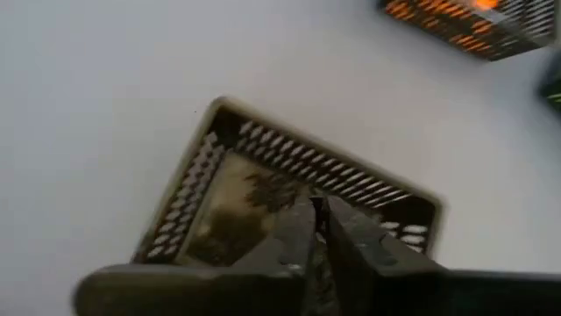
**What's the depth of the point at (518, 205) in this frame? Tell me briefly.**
25.7 cm or so.

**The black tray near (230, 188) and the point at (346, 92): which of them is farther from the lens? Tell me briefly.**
The point at (346, 92) is the more distant one.

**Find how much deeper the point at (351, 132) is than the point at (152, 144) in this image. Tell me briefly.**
3.5 cm, approximately.

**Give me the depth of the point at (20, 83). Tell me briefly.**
That's 18.6 cm.

